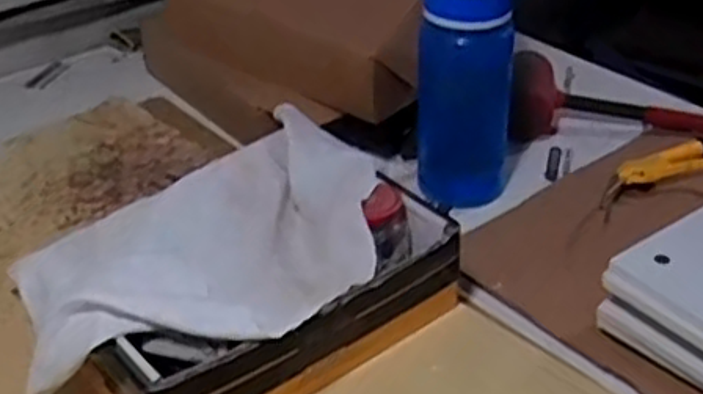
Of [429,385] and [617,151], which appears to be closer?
[429,385]

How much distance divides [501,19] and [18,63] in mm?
756

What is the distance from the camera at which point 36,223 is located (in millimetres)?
976

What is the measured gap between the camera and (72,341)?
696 millimetres

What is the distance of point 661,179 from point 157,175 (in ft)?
1.95

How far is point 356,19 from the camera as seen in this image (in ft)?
3.42

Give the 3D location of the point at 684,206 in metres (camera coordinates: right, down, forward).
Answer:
(0.389, 0.011, 0.995)

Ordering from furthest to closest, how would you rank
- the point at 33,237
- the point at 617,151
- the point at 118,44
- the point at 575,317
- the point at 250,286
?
the point at 118,44
the point at 617,151
the point at 33,237
the point at 575,317
the point at 250,286

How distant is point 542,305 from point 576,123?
0.38 meters

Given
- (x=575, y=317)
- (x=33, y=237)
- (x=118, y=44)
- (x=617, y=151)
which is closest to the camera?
(x=575, y=317)

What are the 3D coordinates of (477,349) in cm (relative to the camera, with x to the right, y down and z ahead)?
(11.5, 13.8, 79.5)

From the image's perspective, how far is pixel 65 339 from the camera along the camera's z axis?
0.70 m

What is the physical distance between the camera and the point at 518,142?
111.0cm

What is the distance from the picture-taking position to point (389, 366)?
30.95 inches

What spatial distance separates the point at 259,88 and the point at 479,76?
0.29 meters

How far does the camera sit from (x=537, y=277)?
0.88 meters

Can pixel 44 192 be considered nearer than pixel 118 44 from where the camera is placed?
Yes

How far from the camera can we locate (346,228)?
78.7cm

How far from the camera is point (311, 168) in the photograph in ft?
2.77

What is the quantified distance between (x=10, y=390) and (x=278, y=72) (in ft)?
1.55

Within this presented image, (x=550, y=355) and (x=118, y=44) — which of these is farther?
(x=118, y=44)

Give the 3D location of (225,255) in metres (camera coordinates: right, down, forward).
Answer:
(-0.107, 0.049, 0.769)

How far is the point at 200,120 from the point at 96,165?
0.594 feet
